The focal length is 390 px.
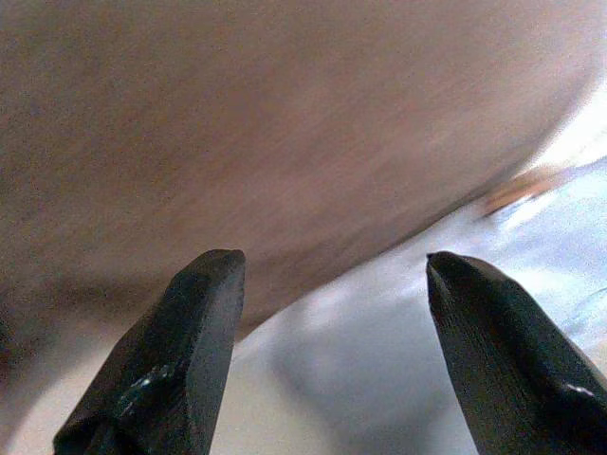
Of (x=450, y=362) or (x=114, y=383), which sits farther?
(x=450, y=362)

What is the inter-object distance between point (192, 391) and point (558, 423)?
0.056 m

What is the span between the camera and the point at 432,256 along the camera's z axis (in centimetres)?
10.8

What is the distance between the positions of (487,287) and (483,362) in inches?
0.57

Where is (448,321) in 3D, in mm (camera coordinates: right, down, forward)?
(33, 22, 91)

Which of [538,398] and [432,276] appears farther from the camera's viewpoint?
[432,276]

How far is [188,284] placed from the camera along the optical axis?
77 mm

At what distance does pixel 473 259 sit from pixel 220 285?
6.1 centimetres

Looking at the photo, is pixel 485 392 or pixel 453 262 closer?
pixel 485 392

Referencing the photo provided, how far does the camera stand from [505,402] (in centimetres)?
6.5

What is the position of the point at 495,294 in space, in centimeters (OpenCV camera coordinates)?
(3.7, 1.3, 7.4)

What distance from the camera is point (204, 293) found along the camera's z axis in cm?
7.4

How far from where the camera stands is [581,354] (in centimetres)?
6.2

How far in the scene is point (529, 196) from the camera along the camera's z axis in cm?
23.4

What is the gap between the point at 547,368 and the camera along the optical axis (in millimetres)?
59

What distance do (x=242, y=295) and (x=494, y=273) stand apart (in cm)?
6.2

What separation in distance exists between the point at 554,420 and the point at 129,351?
6.6cm

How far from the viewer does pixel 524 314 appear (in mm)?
68

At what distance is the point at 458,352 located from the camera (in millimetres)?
84

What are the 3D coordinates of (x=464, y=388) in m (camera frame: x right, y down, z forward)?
(0.034, 0.034, 0.082)
